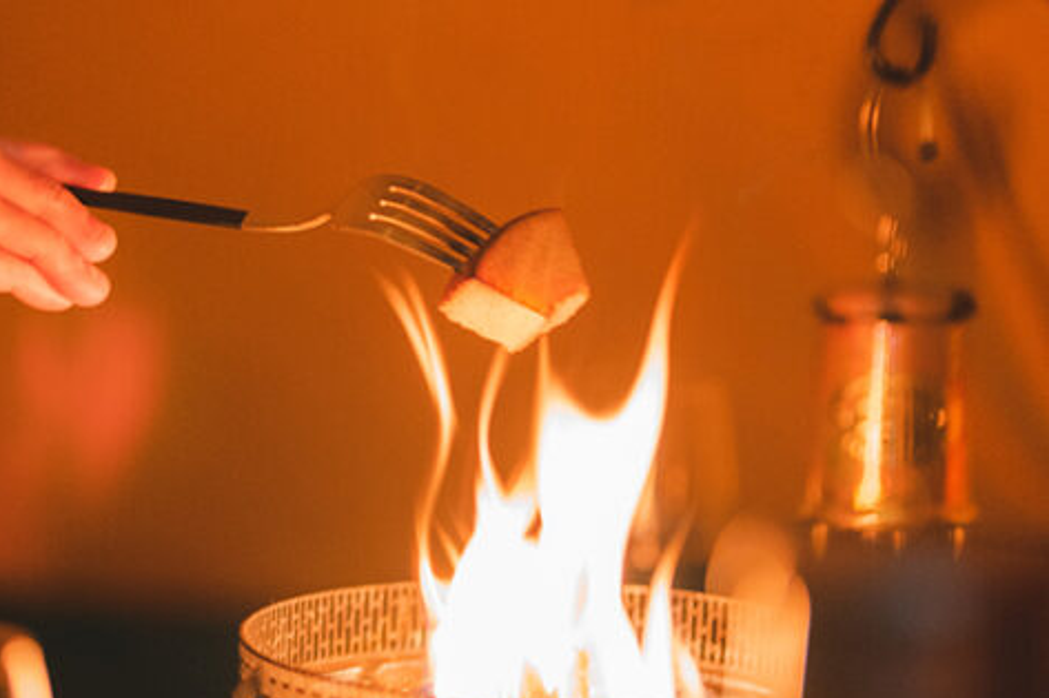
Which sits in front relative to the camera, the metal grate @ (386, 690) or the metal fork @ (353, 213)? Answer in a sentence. For the metal grate @ (386, 690) versus the metal fork @ (353, 213), closer to the camera is the metal grate.
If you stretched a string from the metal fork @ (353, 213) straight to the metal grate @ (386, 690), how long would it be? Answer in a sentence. The actual distance between the metal fork @ (353, 213) and the metal grate @ (386, 690) is close to 21cm.
